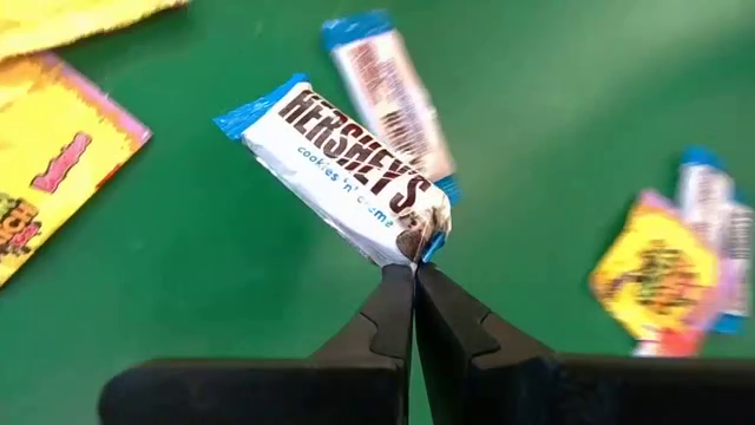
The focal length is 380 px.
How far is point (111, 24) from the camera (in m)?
0.140
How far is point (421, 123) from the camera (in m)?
0.173
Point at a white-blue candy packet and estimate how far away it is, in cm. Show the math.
Position in the image: (342, 159)
Endpoints: (308, 206), (368, 132)
Size in pixels = √((368 - 308)² + (206 - 132)²) = 95 px
Actual size ≈ 3.0 cm
Depth = focal length · actual size / size in pixels = 380 · 3.0 / 95 = 12.0 cm
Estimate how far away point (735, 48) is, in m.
0.266
